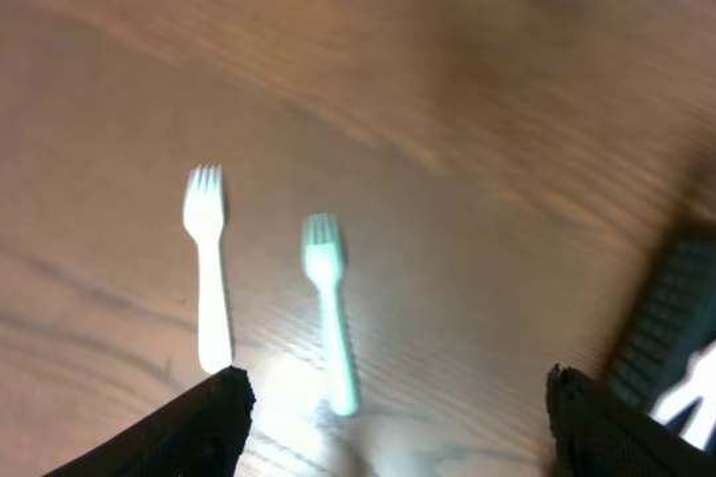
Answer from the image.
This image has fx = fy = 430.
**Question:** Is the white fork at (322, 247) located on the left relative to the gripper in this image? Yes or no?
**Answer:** Yes

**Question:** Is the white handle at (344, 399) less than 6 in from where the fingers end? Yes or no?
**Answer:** No

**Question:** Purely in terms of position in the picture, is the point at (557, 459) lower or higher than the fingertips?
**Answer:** Lower.

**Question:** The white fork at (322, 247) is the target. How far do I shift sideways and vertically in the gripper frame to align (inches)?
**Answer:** 2.2 in left, 3.0 in down.

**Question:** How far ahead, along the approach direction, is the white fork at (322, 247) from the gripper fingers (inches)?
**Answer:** About 8.6 in.

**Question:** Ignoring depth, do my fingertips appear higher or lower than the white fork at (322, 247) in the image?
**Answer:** Lower.

